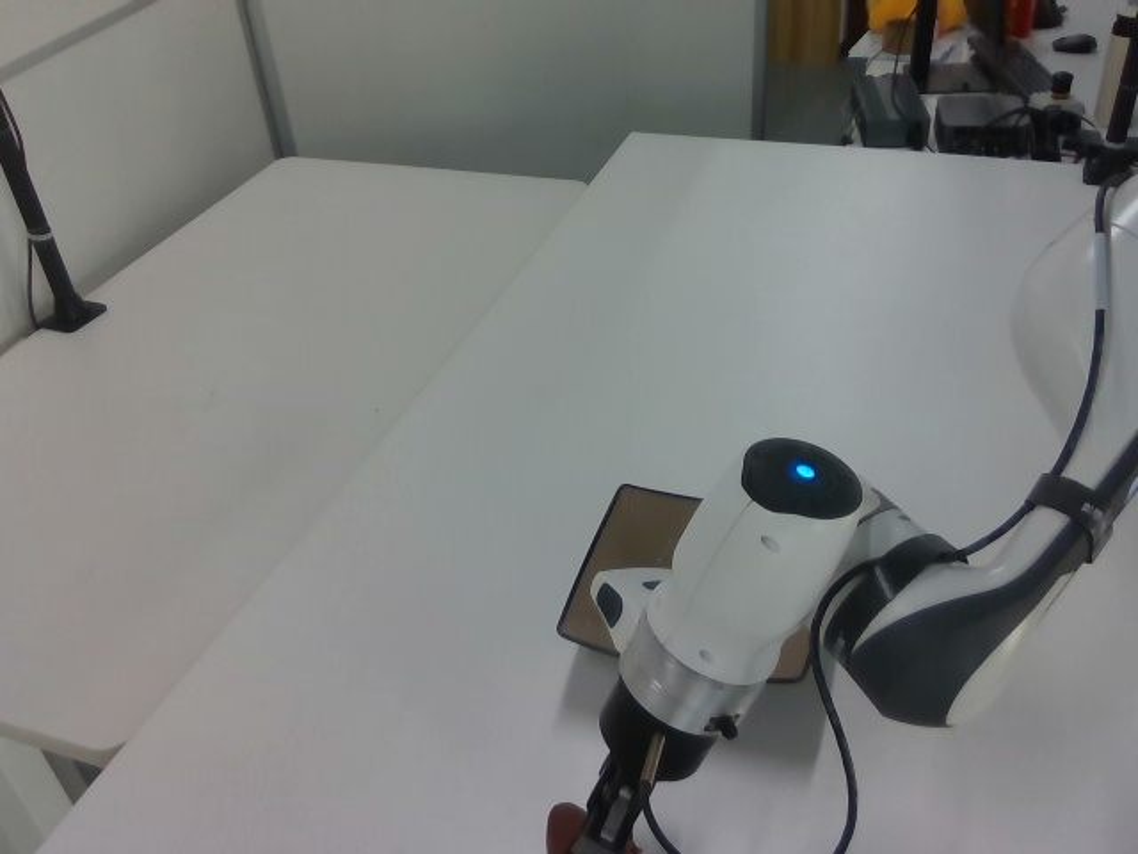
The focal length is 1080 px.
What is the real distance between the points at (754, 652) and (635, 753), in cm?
11.4
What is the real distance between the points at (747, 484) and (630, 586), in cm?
14.4
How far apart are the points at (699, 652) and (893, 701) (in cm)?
11.6
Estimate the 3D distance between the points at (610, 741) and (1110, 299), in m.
0.411
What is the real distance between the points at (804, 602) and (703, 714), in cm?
9.8
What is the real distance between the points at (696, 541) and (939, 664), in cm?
15.1
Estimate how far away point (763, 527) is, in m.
0.587
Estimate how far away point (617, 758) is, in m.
0.693
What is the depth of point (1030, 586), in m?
0.622
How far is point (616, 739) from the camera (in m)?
0.691
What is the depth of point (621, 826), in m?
0.731
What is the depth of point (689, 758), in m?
0.683
